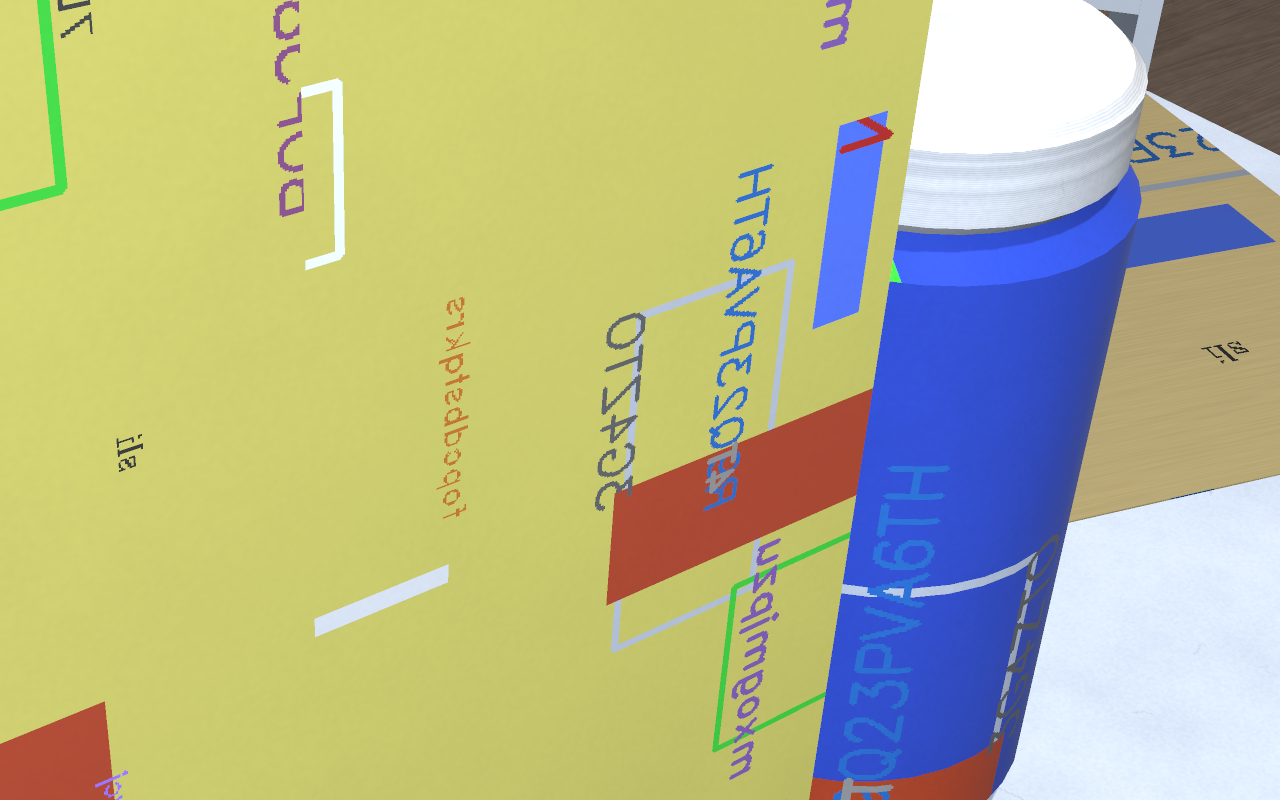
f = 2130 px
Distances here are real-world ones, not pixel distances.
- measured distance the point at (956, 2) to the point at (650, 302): 11.8cm
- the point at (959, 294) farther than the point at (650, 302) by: 7.4cm
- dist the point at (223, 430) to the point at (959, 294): 12.7cm
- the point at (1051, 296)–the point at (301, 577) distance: 12.8cm
